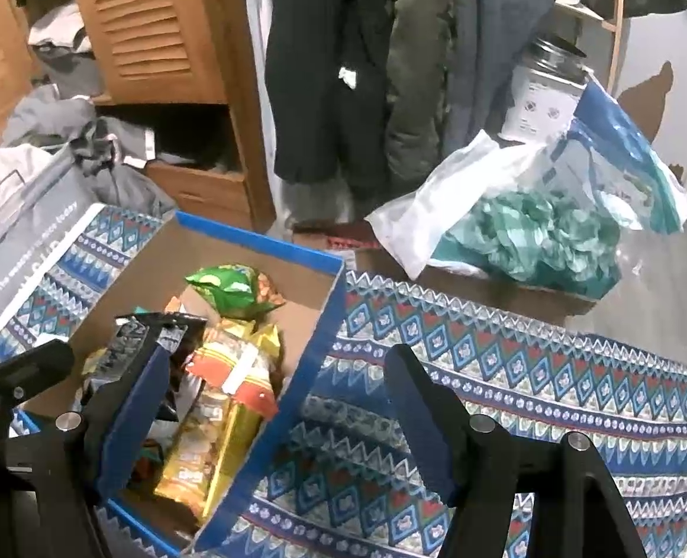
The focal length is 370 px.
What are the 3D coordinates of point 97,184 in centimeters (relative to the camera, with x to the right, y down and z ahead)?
(-65.3, -25.3, 79.7)

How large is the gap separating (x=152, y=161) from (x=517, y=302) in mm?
979

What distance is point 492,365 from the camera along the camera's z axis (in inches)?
15.99

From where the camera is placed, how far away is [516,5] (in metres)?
0.347

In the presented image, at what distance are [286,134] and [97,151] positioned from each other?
59.8 centimetres

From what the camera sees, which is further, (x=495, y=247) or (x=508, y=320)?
(x=495, y=247)

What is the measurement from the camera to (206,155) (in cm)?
103.4

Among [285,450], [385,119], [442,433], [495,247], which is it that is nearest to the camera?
[442,433]

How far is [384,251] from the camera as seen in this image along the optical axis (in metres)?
0.796

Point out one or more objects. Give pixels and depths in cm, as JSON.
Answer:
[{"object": "yellow pack", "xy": [204, 460], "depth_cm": 27.9}]

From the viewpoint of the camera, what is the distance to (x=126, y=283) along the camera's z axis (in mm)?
362

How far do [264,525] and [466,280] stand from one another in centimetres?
44.6

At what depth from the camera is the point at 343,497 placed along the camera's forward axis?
0.311 meters

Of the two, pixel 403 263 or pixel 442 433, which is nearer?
pixel 442 433

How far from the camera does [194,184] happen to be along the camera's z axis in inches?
35.90

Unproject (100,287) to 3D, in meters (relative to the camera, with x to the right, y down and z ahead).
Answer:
(-0.374, 0.019, 0.479)

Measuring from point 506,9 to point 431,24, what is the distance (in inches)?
4.47

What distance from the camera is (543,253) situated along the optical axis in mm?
476
